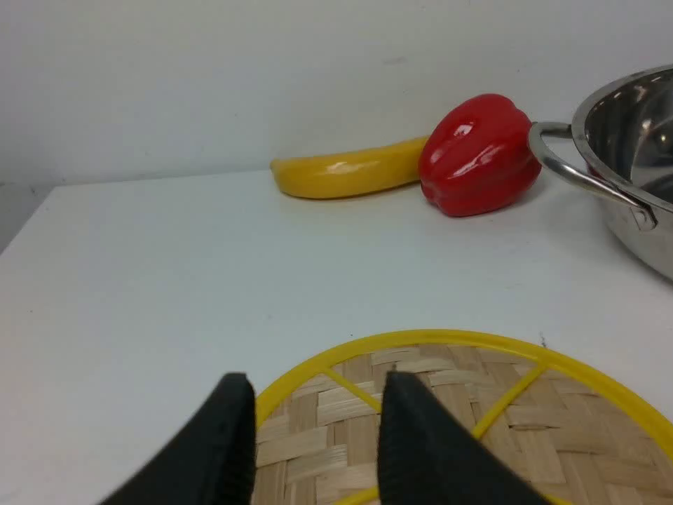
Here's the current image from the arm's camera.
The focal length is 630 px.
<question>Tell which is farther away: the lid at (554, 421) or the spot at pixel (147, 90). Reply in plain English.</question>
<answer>The spot at pixel (147, 90).</answer>
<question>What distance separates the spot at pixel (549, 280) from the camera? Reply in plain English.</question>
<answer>I'd estimate 16.4 inches.</answer>
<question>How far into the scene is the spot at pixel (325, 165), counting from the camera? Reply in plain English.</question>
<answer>I'd say 20.1 inches.</answer>
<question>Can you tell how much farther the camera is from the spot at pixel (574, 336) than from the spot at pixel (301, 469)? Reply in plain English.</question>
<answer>Something like 3.6 inches.</answer>
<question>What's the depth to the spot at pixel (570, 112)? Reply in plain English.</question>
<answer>That's 21.5 inches.</answer>
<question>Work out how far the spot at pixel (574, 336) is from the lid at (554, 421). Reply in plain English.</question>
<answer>3.7 inches</answer>
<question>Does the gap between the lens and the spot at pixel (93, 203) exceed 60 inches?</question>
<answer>no</answer>
